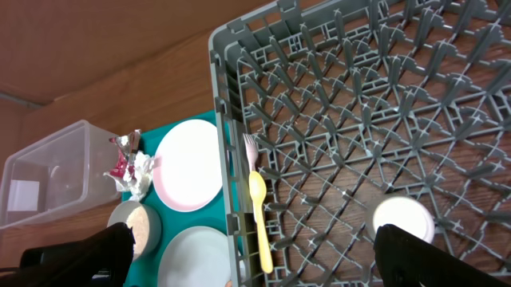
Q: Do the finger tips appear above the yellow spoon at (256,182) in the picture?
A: no
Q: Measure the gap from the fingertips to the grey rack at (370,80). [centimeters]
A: 40.1 centimeters
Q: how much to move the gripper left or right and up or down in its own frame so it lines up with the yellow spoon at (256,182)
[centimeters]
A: 0.4 centimeters to the right, 15.8 centimeters down
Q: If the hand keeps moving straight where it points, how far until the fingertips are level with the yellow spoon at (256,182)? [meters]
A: 0.277 meters
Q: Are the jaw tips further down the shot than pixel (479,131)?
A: yes
